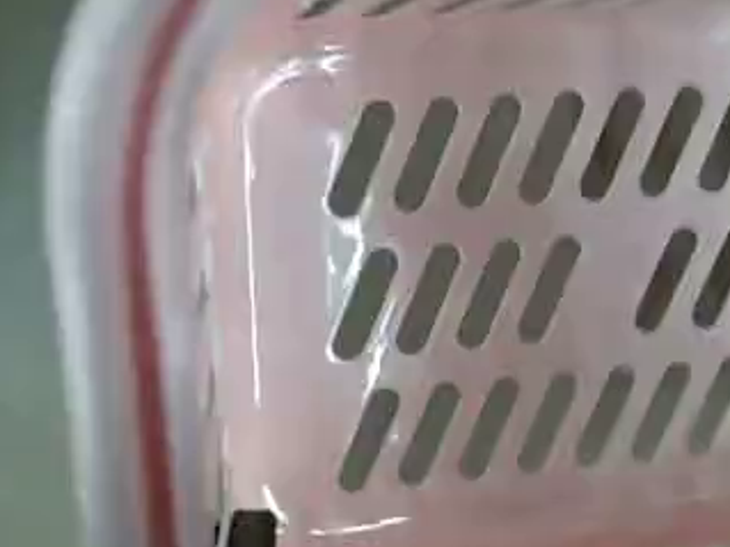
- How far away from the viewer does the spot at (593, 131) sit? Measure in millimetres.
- 260 mm
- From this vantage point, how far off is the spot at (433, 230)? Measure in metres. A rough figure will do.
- 0.27 m
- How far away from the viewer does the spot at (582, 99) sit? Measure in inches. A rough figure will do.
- 10 in
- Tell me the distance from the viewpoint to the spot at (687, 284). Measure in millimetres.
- 279 mm
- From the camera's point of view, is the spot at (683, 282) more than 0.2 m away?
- yes
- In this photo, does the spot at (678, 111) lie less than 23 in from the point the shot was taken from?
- yes
